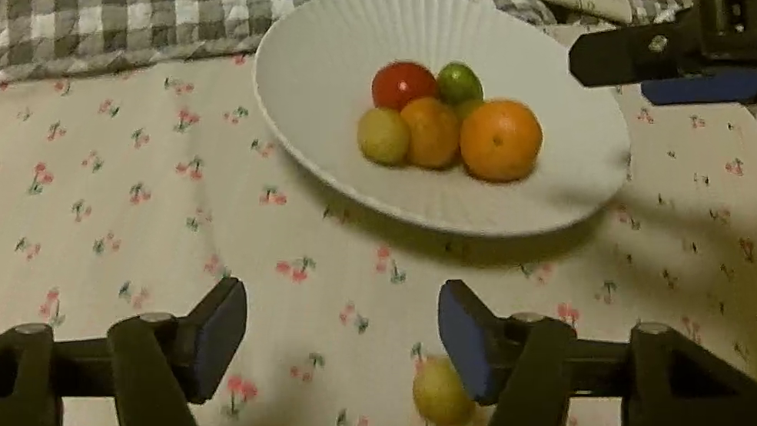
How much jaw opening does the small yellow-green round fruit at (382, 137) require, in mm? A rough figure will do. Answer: 26
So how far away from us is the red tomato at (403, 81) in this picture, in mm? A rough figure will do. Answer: 312
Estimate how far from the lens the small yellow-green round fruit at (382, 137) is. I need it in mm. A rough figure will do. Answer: 270
